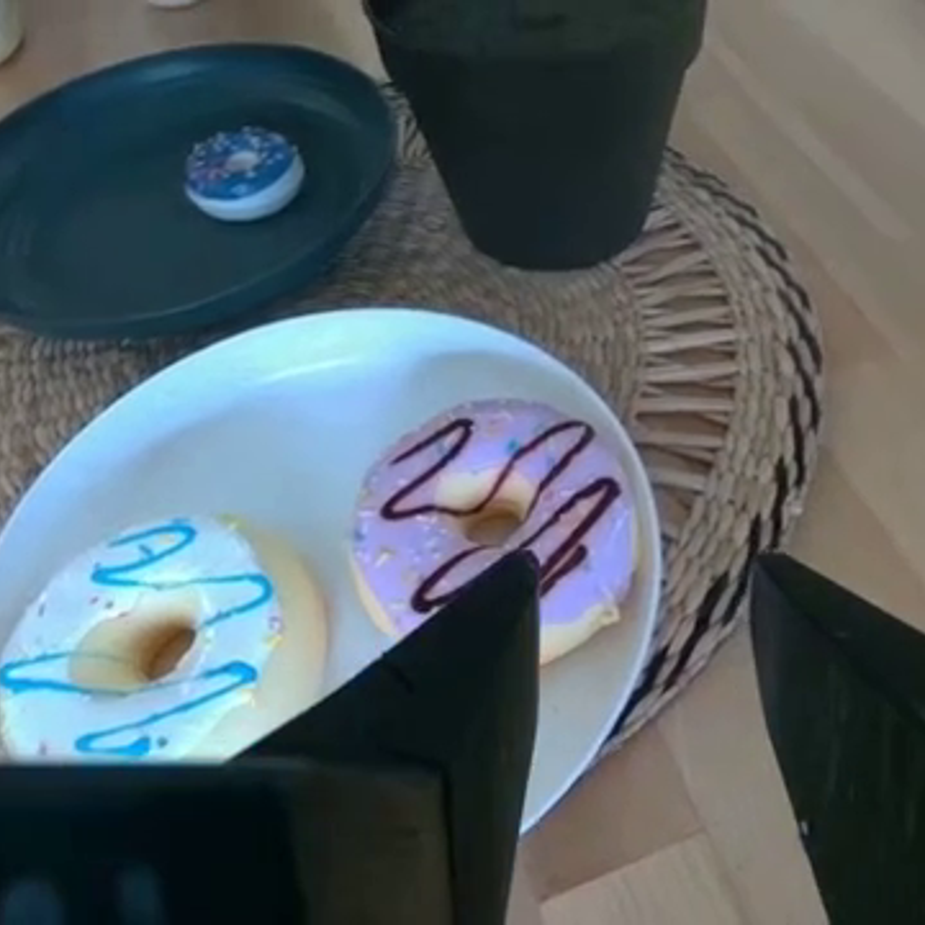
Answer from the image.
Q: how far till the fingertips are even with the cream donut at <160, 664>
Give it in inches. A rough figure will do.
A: That'd be 4 in.
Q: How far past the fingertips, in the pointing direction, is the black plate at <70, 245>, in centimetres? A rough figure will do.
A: Around 26 cm forward.
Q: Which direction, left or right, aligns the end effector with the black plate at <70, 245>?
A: Left, that's it.
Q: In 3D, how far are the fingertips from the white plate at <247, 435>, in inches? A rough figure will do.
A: 9 in, roughly.
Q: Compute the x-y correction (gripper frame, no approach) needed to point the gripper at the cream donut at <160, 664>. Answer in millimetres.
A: Shift 125 mm to the left and 76 mm down.
